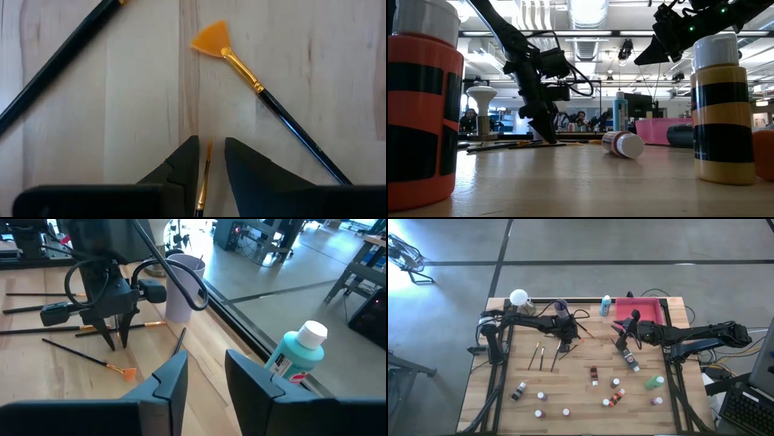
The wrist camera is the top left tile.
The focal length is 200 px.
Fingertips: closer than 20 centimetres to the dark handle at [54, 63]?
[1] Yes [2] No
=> [1] Yes
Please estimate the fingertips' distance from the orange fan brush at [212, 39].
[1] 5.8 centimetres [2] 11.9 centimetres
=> [1] 5.8 centimetres
